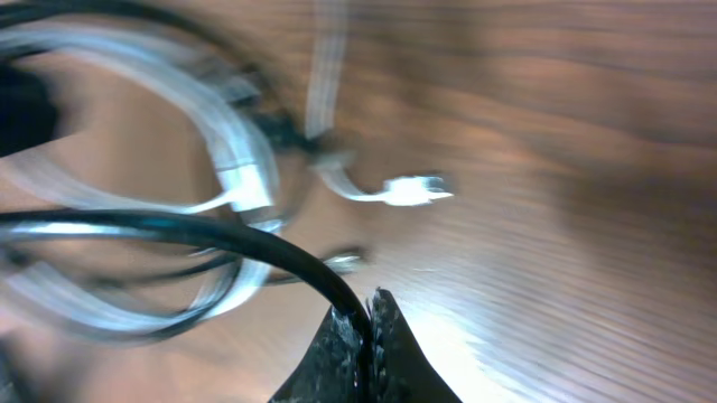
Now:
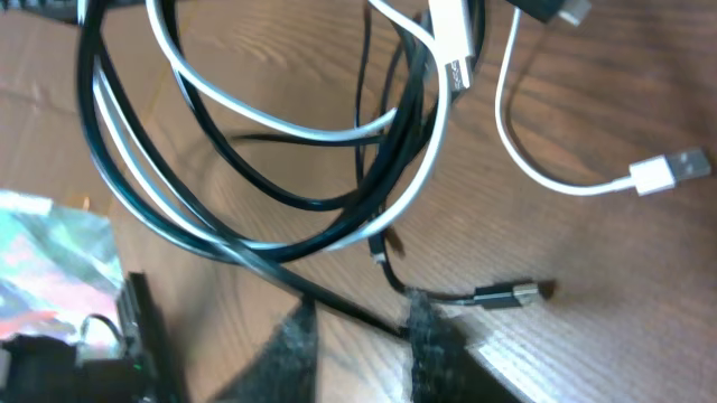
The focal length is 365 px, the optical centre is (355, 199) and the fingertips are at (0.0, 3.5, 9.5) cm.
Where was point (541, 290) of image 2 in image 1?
[356, 255]
